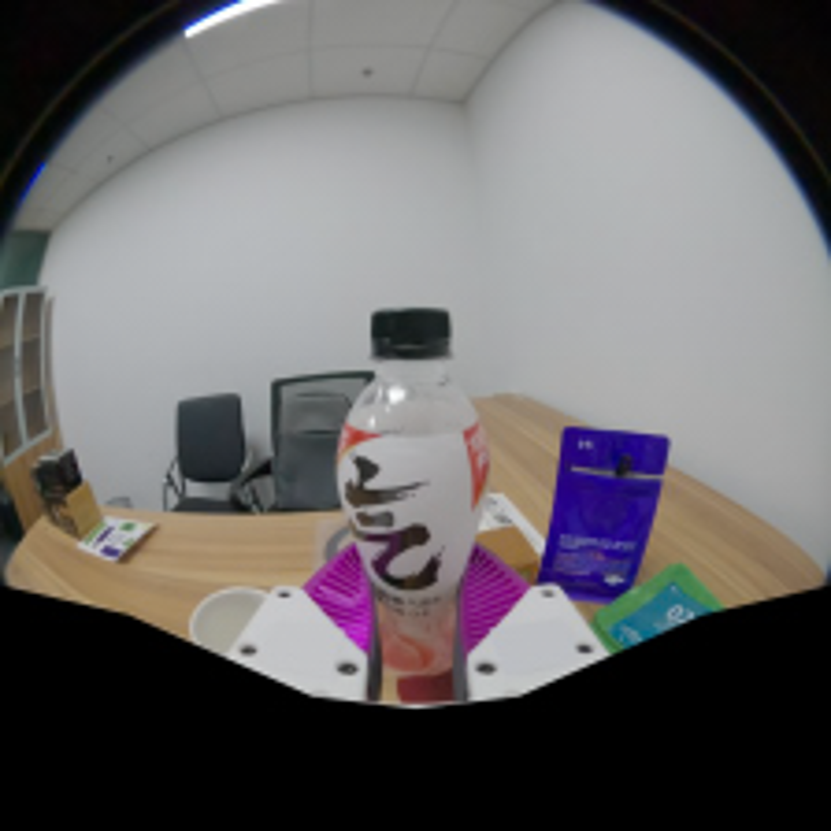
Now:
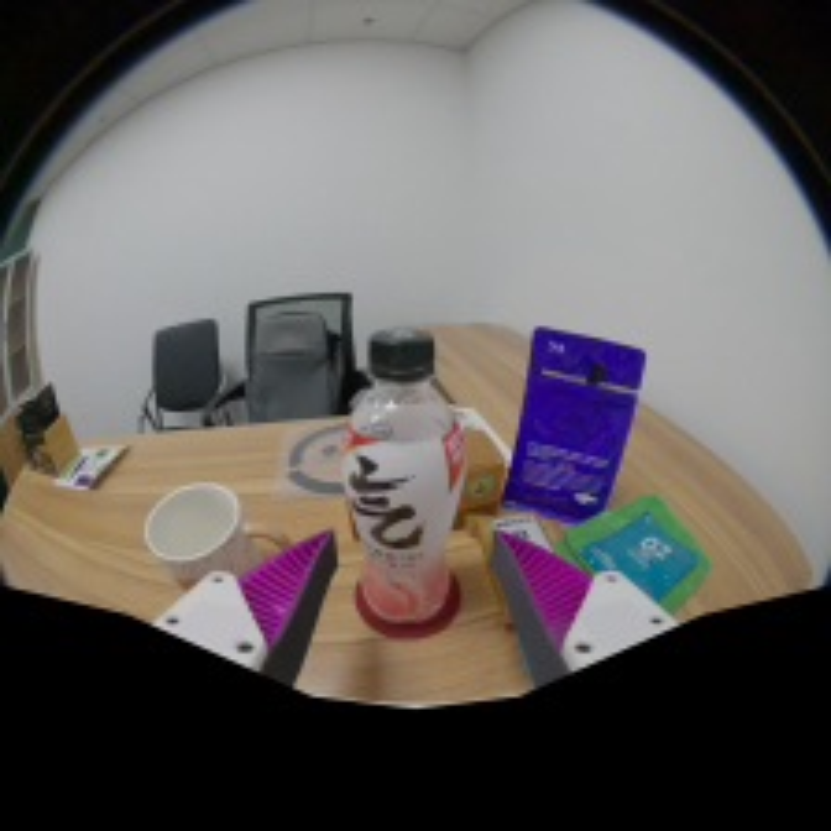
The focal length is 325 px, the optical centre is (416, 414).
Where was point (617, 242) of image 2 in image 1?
[632, 303]
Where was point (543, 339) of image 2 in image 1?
[572, 438]
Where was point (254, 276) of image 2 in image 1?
[276, 352]
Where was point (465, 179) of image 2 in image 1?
[478, 248]
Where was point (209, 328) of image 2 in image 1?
[233, 402]
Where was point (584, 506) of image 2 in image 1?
[613, 587]
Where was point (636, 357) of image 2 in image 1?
[660, 445]
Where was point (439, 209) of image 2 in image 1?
[455, 281]
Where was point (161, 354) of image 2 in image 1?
[184, 424]
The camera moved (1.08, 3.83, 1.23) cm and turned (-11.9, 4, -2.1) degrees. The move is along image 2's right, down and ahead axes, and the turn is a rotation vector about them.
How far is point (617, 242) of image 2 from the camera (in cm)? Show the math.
Match in image 1: (632, 303)
Lens distortion: too large to triangulate
Depth ≈ 63.1 cm
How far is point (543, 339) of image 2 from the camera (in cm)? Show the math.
Match in image 1: (572, 438)
Lens distortion: too large to triangulate
Depth ≈ 29.1 cm
